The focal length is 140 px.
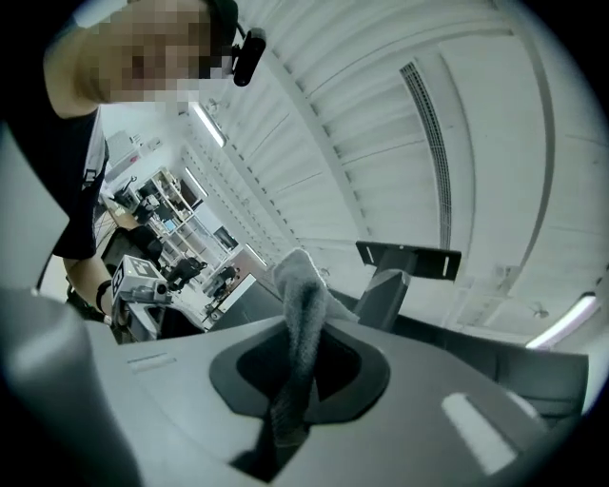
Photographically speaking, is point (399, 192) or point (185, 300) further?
point (185, 300)

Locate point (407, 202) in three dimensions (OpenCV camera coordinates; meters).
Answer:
(0.984, -0.393, 1.179)

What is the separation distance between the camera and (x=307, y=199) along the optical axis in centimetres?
209.0

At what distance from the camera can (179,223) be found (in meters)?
3.778

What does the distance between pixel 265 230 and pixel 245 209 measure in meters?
0.845

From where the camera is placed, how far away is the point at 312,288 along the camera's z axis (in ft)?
0.296

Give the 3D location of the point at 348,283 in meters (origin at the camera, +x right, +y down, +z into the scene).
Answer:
(0.991, 0.931, 3.116)

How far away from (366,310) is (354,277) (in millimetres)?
2715

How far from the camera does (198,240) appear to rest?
14.466ft

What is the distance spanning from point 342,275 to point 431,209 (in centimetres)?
224.2

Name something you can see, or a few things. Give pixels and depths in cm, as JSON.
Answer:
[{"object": "grey cloth", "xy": [304, 313], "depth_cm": 8.5}]

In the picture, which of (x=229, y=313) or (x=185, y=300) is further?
(x=185, y=300)

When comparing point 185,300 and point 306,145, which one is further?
point 185,300

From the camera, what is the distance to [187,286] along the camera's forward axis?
3693 millimetres

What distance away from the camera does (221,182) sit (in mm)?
3444

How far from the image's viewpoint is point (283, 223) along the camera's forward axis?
9.912ft

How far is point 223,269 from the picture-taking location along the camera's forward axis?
4.921 metres

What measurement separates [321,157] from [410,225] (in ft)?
3.801
